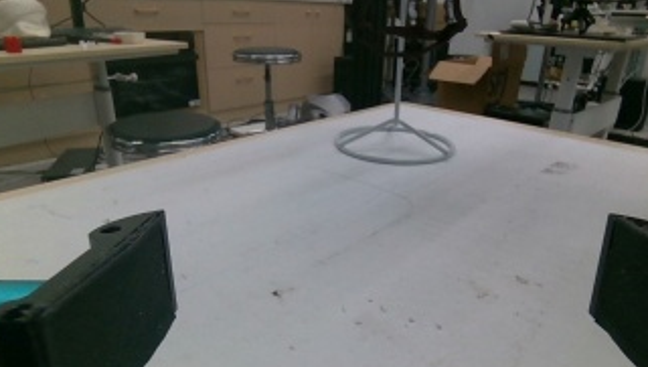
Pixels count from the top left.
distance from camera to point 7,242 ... 0.29 m.
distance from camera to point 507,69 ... 2.34 m.
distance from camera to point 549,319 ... 0.22 m.
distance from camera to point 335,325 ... 0.22 m.
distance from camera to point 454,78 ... 2.17 m.
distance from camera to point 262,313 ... 0.23 m.
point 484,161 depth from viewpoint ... 0.47 m.
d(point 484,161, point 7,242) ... 0.42 m.
